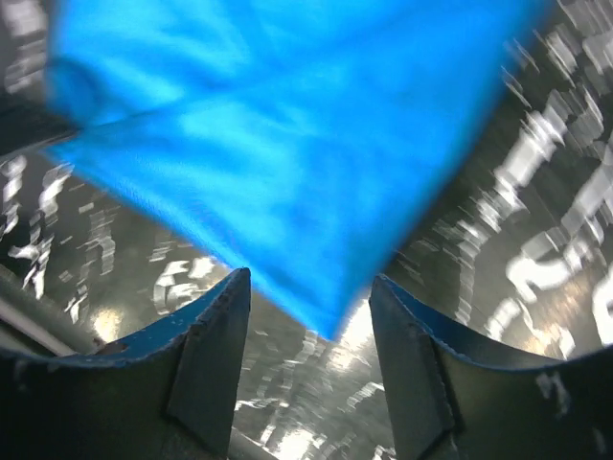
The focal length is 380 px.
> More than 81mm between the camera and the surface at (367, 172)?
Yes.
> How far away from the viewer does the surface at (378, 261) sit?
199mm.
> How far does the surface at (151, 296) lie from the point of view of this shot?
248mm.
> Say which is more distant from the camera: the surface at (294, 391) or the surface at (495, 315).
The surface at (294, 391).
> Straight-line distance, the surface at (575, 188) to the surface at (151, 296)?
252mm.
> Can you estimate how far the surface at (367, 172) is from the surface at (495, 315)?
102mm.
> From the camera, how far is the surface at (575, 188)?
181mm.
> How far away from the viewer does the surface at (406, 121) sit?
192mm.
